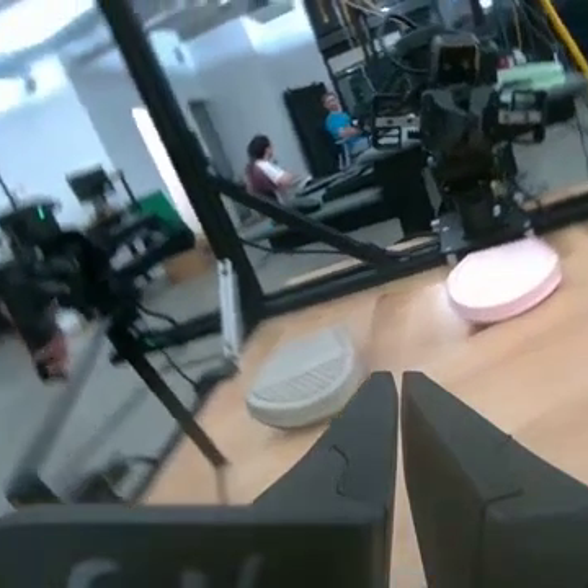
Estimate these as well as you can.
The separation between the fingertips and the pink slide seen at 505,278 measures 37.7cm.
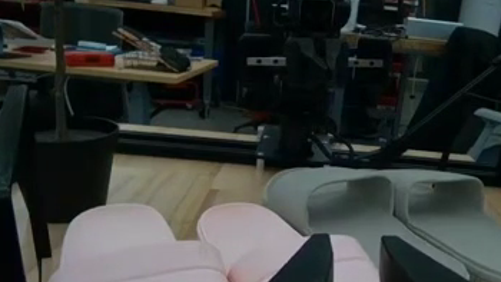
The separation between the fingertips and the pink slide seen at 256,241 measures 24.4cm.
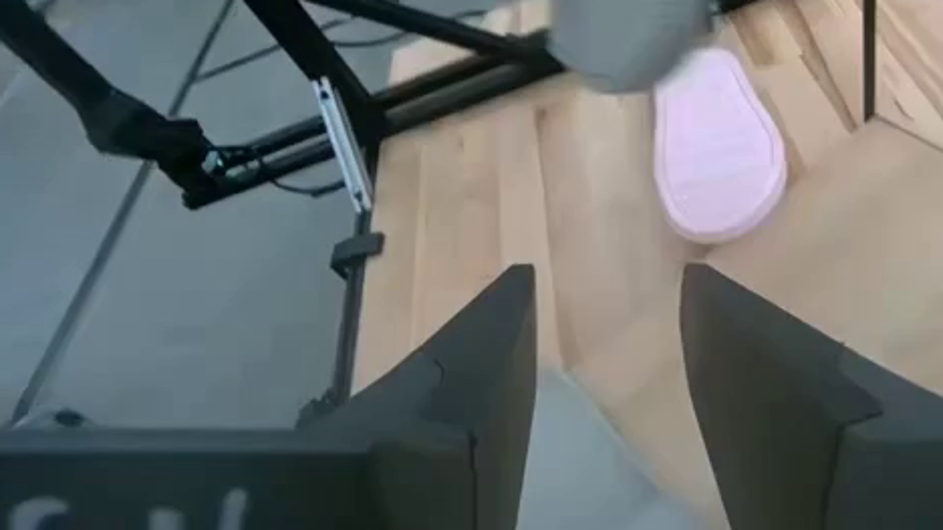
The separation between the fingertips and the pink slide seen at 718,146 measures 42.6cm.
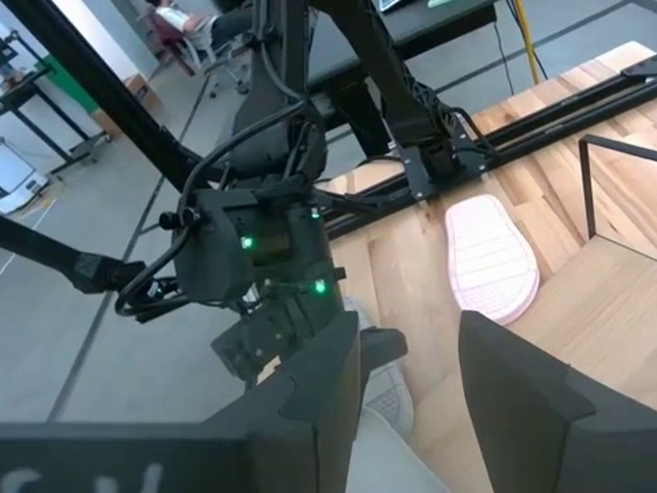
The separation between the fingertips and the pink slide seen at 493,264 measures 42.3cm.
